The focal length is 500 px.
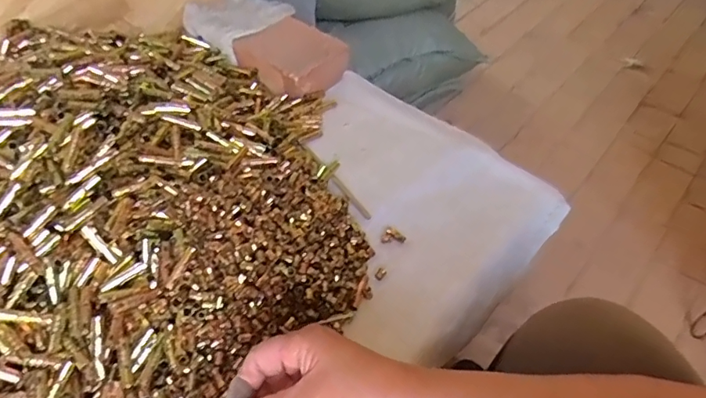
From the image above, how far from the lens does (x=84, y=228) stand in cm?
42.1

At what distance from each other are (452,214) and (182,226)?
286 mm

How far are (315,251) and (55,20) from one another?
414 millimetres

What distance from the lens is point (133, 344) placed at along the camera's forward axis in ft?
1.355

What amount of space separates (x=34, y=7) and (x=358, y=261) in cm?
45.5

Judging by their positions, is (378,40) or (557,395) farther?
(378,40)

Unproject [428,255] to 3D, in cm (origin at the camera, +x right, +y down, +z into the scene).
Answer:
(8.0, 6.0, 52.5)

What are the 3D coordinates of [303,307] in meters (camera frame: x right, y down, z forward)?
(-0.046, 0.101, 0.462)

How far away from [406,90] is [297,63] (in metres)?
0.642

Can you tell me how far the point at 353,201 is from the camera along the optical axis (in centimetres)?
56.4

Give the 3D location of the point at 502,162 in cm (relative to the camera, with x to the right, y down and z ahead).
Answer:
(19.0, -4.6, 63.3)

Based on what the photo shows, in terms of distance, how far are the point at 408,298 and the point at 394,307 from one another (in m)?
0.018

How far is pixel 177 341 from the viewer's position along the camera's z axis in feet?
1.378

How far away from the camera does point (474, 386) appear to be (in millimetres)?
338

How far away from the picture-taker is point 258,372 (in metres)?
0.349

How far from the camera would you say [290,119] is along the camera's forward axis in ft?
2.069

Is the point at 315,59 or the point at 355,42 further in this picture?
the point at 355,42

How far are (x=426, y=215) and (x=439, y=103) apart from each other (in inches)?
44.27

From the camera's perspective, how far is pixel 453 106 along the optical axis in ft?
5.339

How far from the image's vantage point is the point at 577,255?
3.924 feet

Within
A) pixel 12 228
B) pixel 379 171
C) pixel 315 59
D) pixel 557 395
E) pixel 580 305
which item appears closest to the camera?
pixel 557 395

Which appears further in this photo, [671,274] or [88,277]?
[671,274]

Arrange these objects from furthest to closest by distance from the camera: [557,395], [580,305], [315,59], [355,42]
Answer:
[355,42]
[315,59]
[580,305]
[557,395]
